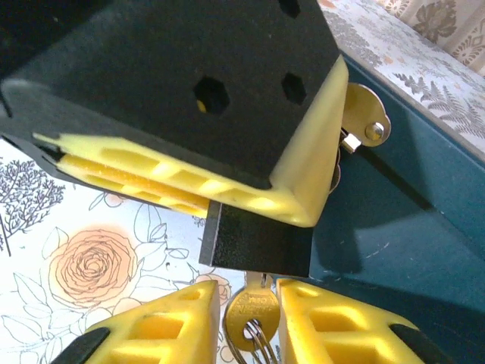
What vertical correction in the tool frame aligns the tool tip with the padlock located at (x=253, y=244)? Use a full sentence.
The TCP, moving up or down in the tool frame to center on the padlock located at (x=253, y=244), needs to go 2.9 centimeters up.
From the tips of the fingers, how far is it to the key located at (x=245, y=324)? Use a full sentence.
The distance from the fingertips to the key located at (x=245, y=324) is 1.1 centimeters.
